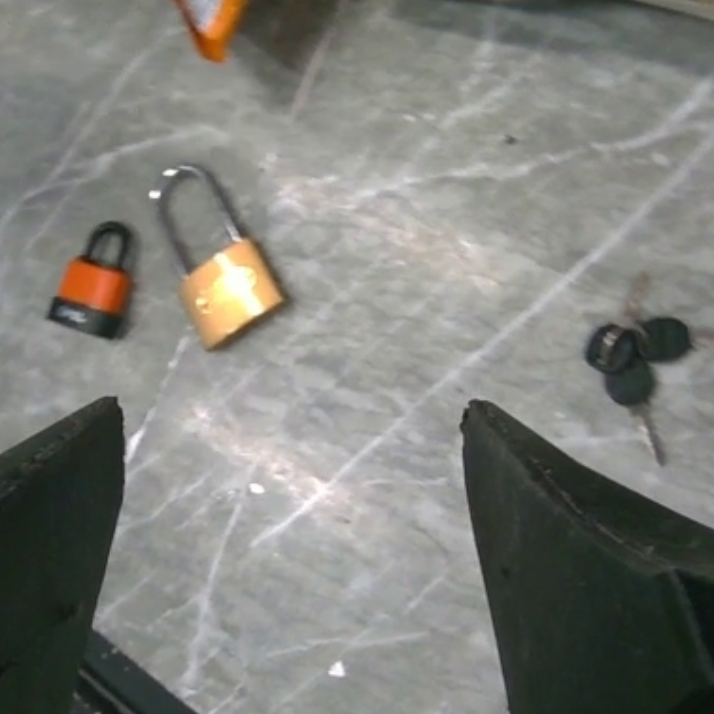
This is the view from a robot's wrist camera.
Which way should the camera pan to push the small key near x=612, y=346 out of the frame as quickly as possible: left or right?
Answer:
left
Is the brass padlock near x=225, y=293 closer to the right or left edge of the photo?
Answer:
left
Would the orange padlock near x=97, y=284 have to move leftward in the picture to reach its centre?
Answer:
no
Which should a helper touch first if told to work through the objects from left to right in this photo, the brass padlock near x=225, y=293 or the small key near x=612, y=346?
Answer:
the brass padlock
